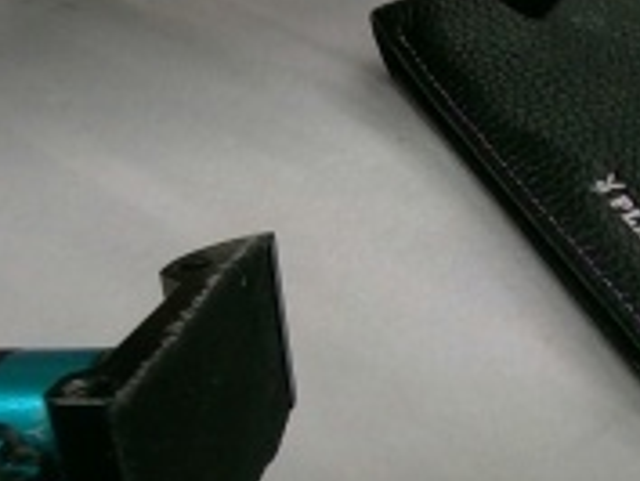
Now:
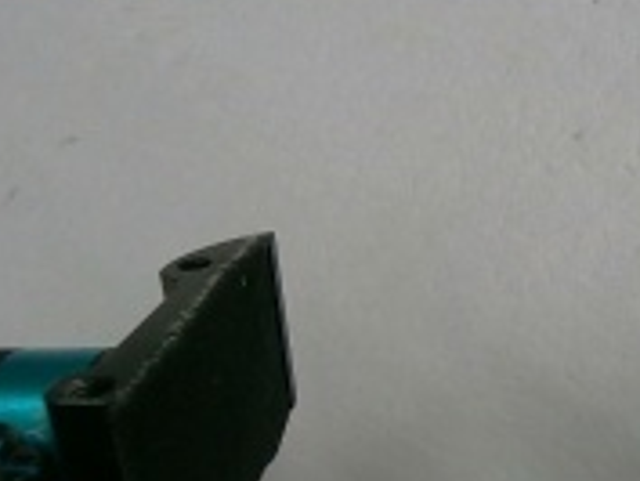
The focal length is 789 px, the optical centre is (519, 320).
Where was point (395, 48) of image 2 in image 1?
[250, 80]
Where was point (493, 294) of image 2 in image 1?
[325, 266]
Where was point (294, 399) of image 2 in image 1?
on the gripper
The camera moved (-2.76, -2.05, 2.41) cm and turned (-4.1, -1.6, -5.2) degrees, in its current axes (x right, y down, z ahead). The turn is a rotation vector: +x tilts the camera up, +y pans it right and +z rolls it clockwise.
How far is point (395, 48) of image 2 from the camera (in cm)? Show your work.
Match in image 1: (250, 80)
Lens distortion: small
With the camera's turn undone = (250, 80) rotated by (4.1, 1.6, 5.2) degrees = (293, -4)
Parallax in x = 293 - 395 = -102 px
Pixels from centre = 293 - 519 = -226 px
Depth = (focal length * move right - pixels from centre * move ahead) / parallax = (789 * (-2.76) - (-226) * 2.41) / (-102) = (-2177.64 - (-544.66)) / (-102) = -1632.98 / (-102) = 16.0 cm
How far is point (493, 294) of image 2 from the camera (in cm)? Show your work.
Match in image 1: (325, 266)
Lens distortion: small
With the camera's turn undone = (325, 266) rotated by (4.1, 1.6, 5.2) degrees = (355, 193)
Parallax in x = 355 - 493 = -138 px
Pixels from centre = 355 - 519 = -164 px
Depth = (focal length * move right - pixels from centre * move ahead) / parallax = (789 * (-2.76) - (-164) * 2.41) / (-138) = (-2177.64 - (-395.24)) / (-138) = -1782.4 / (-138) = 12.9 cm
